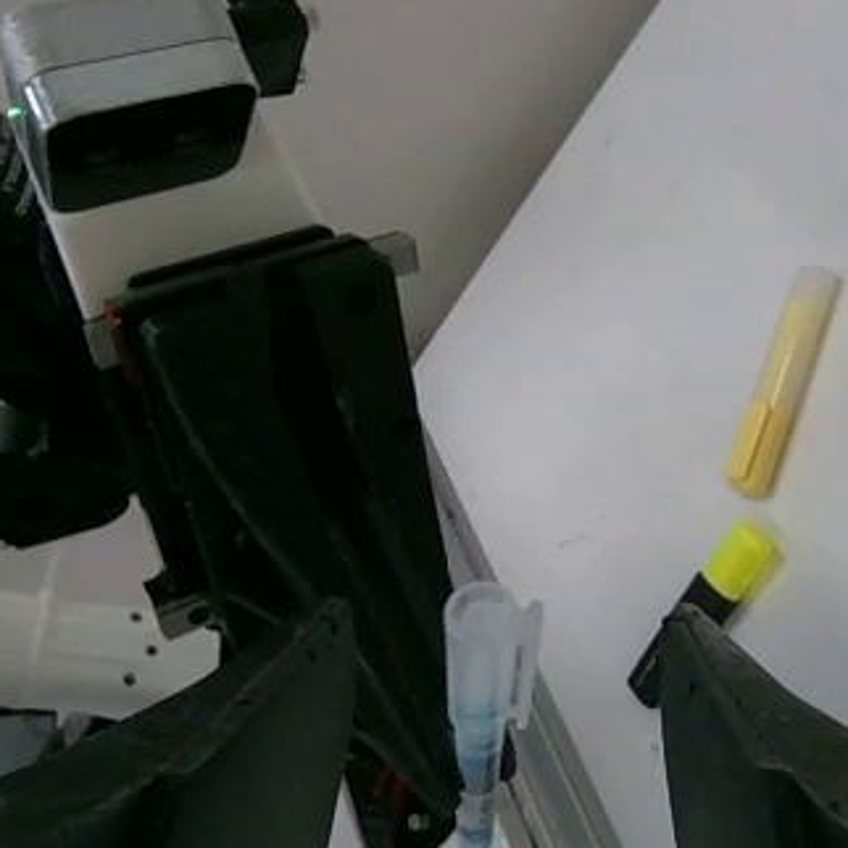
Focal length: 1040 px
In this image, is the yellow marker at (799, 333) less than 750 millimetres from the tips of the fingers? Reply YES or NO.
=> YES
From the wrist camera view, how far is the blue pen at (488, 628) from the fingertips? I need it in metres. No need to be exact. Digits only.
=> 0.01
